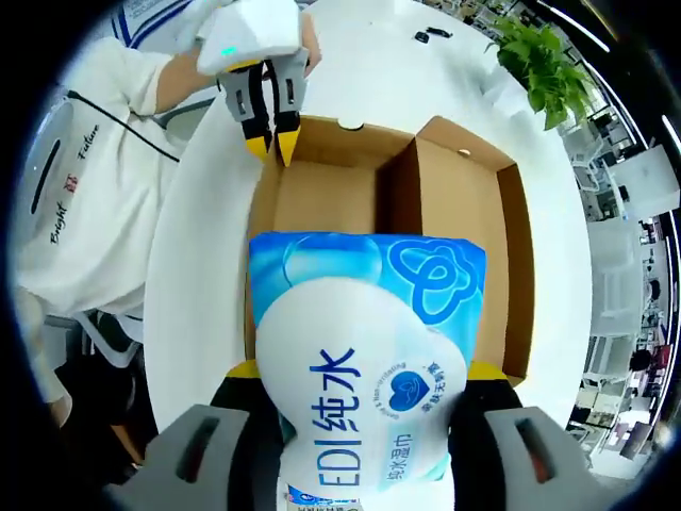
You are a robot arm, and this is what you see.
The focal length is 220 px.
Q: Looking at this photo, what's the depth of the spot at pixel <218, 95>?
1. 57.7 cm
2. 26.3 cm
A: 2.
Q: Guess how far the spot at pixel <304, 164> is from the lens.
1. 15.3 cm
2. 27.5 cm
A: 2.
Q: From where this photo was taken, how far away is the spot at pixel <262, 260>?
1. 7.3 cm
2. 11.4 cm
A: 1.
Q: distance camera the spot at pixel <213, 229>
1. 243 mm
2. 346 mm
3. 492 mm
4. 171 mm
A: 1.
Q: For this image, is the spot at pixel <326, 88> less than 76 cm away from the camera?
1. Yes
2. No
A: 1.
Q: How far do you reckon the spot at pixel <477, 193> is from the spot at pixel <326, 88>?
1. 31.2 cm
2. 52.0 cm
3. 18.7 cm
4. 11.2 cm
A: 1.
